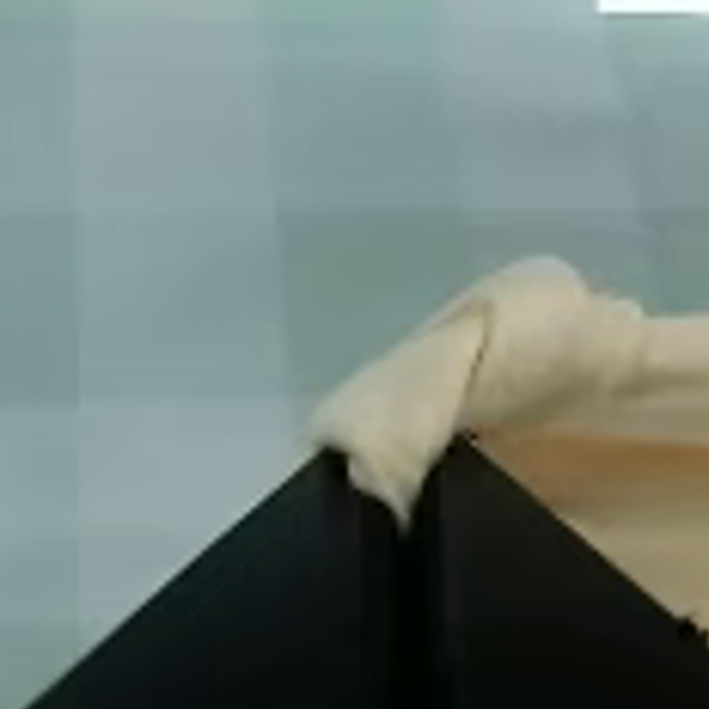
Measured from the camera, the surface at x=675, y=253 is 304 mm away.
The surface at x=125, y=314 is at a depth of 284 mm.
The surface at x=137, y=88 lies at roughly 302 mm from the camera.
